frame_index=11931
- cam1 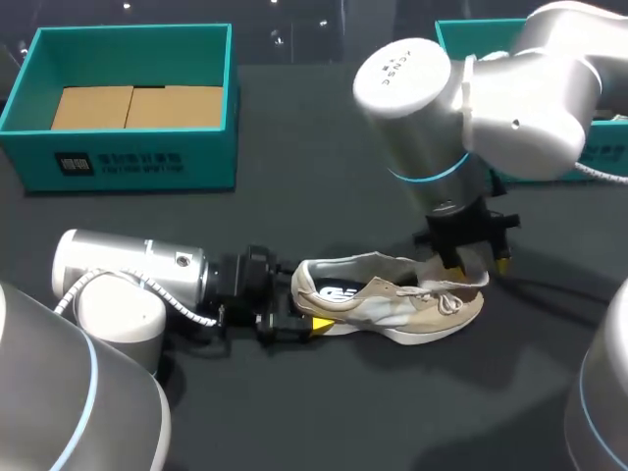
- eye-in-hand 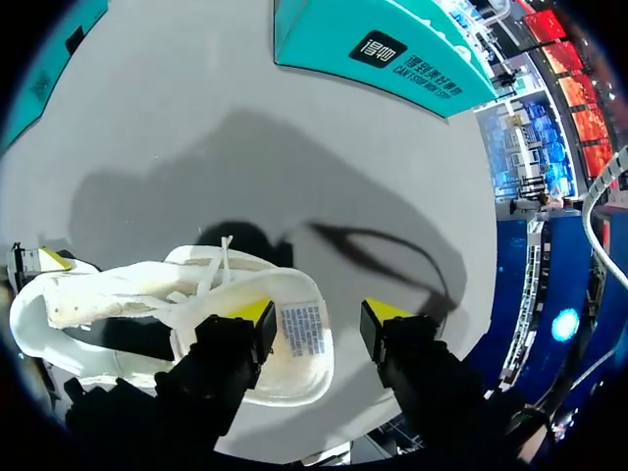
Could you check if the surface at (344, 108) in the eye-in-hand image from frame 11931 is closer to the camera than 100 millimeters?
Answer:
no
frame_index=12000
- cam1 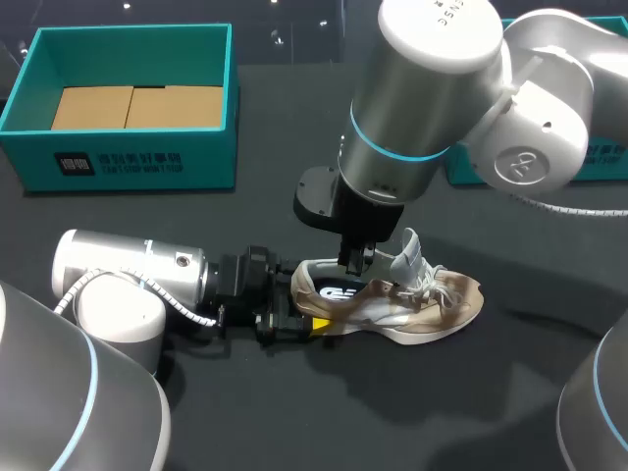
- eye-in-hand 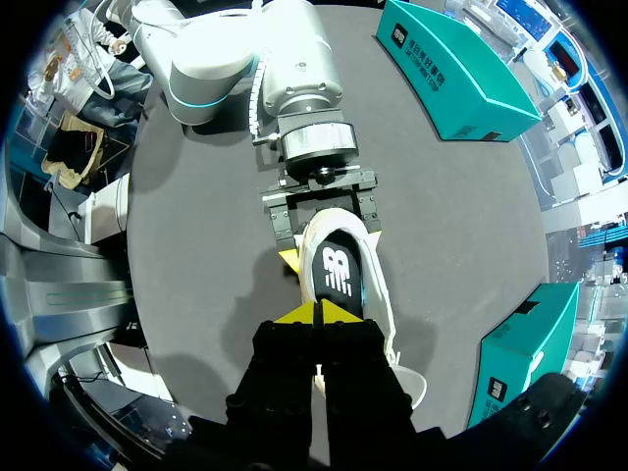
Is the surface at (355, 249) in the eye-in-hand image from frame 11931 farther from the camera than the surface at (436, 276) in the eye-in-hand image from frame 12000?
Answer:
no
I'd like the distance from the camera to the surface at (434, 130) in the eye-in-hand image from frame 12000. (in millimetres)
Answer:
330
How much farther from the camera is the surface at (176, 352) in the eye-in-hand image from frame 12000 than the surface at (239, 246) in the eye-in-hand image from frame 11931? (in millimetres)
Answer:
57
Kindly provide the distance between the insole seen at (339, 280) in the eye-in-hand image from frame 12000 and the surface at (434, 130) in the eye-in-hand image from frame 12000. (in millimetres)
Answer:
334
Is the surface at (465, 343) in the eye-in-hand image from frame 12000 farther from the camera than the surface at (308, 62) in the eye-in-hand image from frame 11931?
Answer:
yes
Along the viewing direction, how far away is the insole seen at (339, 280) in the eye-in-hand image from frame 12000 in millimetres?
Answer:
236
